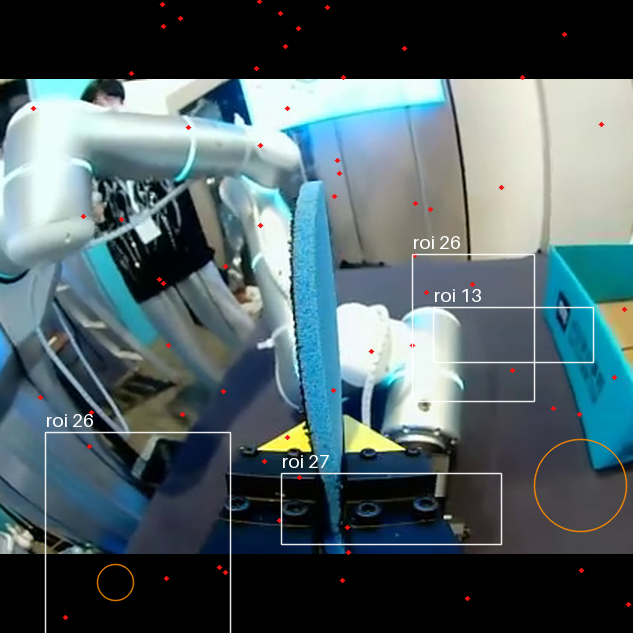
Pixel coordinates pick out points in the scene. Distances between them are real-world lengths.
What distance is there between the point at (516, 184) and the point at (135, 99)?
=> 321 cm
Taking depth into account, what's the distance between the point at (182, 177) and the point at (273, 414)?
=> 40 cm
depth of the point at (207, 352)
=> 141 cm
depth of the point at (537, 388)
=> 40 cm
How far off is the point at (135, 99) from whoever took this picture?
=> 208 cm
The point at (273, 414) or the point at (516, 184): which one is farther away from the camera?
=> The point at (516, 184)
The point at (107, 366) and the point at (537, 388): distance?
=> 242 cm
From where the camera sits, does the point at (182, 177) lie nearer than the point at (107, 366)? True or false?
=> True
